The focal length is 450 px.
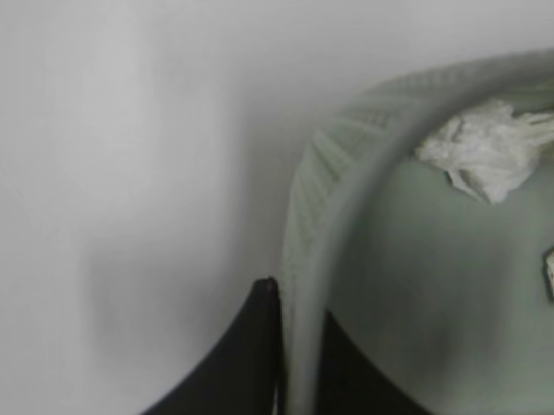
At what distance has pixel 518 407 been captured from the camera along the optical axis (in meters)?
0.19

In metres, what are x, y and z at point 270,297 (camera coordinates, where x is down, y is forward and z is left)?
(0.021, 0.104, 0.001)

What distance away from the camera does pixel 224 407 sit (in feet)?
0.22

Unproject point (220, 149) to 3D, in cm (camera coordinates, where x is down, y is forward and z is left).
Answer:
(-2.0, 15.4, 1.9)

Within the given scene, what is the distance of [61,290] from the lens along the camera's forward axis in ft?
0.54

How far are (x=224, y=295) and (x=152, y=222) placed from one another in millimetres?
37

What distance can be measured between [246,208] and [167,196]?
27 mm

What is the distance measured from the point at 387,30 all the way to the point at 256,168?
62mm

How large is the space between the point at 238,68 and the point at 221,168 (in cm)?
3.4

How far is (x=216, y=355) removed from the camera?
0.08 metres

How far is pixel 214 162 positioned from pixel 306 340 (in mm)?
83

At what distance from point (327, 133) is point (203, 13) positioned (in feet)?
0.18

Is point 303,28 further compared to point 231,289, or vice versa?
point 231,289

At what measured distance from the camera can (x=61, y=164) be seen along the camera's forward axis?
15.4 centimetres

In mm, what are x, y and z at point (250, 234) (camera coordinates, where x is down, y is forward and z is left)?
(10, 161, 10)

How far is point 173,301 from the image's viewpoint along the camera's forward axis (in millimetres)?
167

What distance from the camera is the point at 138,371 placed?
17.3cm

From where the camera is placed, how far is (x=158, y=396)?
0.18 metres

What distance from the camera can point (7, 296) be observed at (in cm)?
16.5

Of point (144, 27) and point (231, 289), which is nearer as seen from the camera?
point (144, 27)
